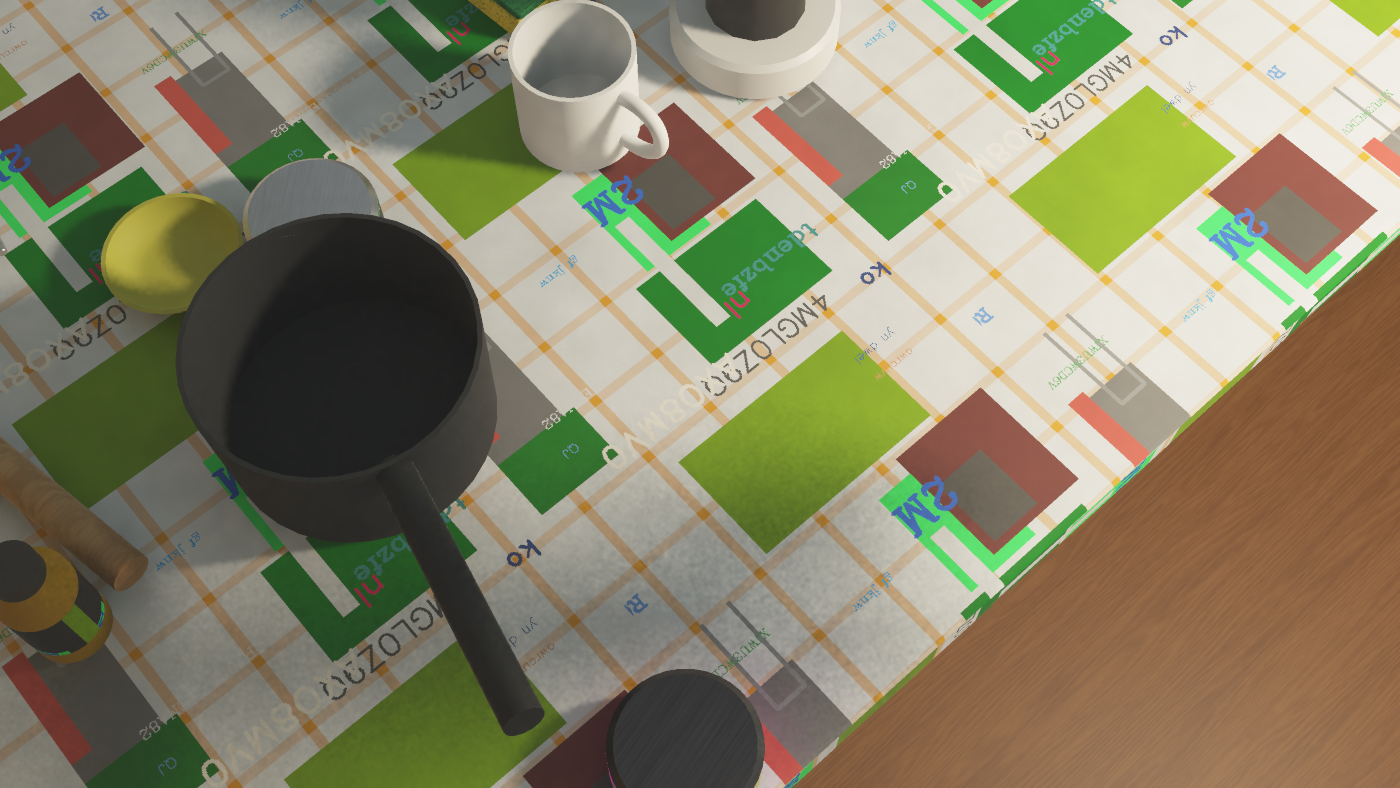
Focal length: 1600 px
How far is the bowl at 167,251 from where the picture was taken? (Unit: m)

1.020 meters

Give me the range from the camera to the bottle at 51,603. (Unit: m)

0.844 meters

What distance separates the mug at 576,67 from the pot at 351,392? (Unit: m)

0.274 meters

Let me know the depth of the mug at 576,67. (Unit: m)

1.077 meters

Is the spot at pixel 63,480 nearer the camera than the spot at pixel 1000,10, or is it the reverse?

the spot at pixel 63,480

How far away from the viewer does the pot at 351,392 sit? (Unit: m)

0.975 meters

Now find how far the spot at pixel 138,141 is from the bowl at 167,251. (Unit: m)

0.094 meters

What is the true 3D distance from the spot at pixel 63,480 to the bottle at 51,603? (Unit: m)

0.130 meters

